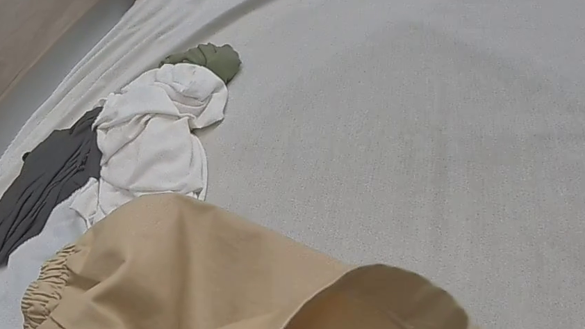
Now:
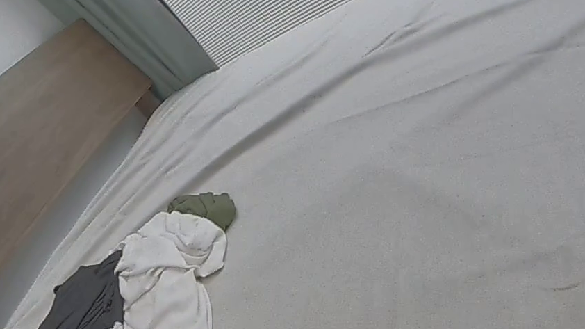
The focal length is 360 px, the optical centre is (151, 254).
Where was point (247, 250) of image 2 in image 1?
[253, 103]
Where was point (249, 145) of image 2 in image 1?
[257, 4]
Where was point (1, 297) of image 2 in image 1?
out of view
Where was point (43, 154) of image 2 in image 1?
[20, 19]
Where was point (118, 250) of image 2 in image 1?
[98, 106]
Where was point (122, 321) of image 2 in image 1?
[98, 176]
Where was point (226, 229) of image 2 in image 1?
[228, 81]
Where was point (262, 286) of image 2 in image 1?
[271, 136]
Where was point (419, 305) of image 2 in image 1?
[472, 159]
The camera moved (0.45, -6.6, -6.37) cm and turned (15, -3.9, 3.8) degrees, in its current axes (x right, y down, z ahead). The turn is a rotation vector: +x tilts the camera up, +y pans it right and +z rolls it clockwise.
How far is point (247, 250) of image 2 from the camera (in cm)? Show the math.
In image 1: (253, 103)
Lens distortion: too large to triangulate
Depth by eye ≈ 43.5 cm
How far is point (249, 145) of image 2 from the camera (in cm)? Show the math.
In image 1: (257, 4)
Lens distortion: too large to triangulate
Depth by eye ≈ 60.4 cm
